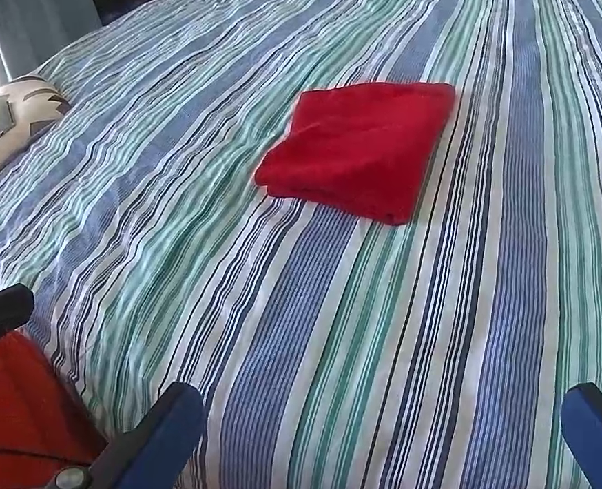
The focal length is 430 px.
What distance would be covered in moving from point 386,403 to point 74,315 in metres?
0.36

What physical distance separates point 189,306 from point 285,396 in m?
0.14

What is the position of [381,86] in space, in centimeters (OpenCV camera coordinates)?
(10.6, -22.4, 56.1)

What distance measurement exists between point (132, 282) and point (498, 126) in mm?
494

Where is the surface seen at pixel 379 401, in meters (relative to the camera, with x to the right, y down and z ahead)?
(0.060, 0.126, 0.317)

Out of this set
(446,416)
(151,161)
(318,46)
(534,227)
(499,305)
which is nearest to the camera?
(446,416)

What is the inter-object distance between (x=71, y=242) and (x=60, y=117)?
17.07 inches

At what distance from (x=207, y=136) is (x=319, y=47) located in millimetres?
310

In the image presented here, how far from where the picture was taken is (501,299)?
13.87 inches

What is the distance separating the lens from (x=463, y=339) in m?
0.34

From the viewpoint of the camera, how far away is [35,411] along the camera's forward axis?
34.3 cm

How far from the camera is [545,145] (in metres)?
0.47

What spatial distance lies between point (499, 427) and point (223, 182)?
414mm

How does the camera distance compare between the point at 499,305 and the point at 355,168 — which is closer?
the point at 499,305

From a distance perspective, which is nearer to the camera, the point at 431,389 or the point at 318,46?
the point at 431,389

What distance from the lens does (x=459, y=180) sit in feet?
1.49

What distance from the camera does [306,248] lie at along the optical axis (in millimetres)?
431

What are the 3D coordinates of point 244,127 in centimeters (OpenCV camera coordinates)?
(-8.7, -17.1, 60.4)

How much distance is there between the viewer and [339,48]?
0.74 m

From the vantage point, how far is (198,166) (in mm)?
560

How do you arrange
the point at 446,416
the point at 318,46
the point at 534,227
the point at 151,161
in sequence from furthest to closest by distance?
the point at 318,46 → the point at 151,161 → the point at 534,227 → the point at 446,416

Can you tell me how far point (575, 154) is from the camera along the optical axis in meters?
0.46

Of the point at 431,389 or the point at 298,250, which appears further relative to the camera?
the point at 298,250
